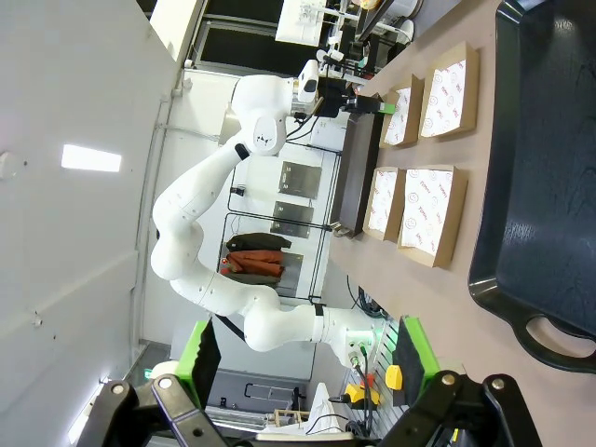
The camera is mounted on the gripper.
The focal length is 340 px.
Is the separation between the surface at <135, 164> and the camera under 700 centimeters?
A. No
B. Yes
B
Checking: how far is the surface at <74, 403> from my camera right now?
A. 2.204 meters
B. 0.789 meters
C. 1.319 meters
A
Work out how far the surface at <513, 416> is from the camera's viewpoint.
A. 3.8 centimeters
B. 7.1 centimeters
B
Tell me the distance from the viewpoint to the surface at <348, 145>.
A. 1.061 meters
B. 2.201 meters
A
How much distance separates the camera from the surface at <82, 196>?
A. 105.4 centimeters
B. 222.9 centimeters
B
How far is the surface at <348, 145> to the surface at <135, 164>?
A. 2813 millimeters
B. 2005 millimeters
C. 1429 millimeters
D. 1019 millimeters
A
